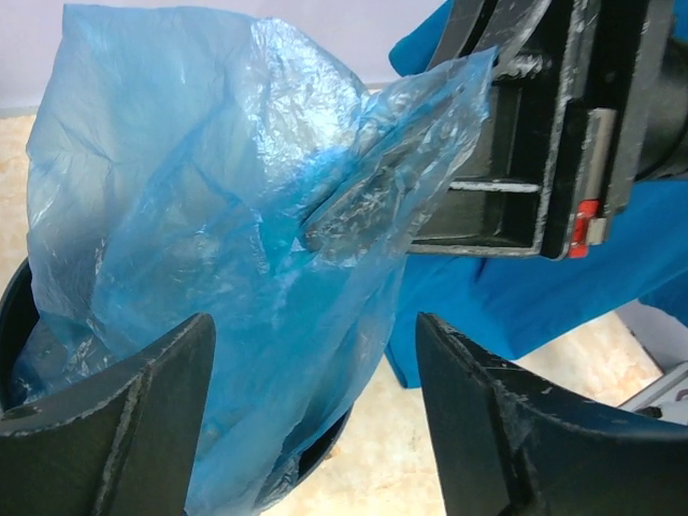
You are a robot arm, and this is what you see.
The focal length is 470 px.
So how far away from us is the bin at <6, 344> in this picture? 0.246 m
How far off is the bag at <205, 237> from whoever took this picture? 0.155 m
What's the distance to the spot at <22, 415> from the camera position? 0.066 m
